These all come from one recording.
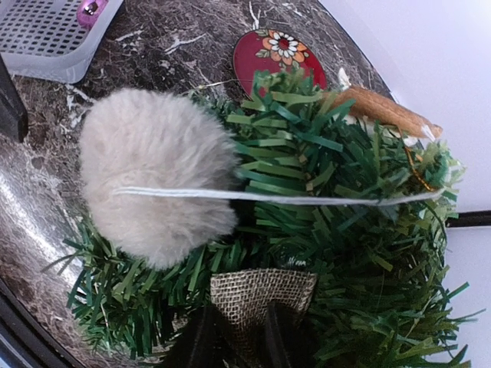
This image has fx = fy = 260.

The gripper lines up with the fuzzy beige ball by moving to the left.
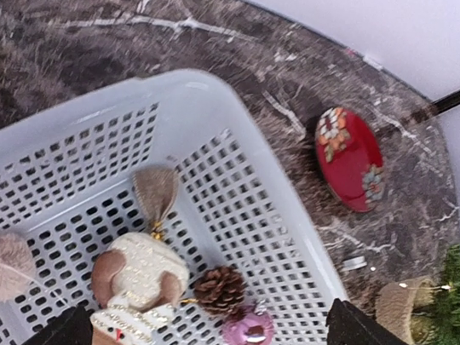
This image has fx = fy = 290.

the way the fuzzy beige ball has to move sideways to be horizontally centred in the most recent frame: right.
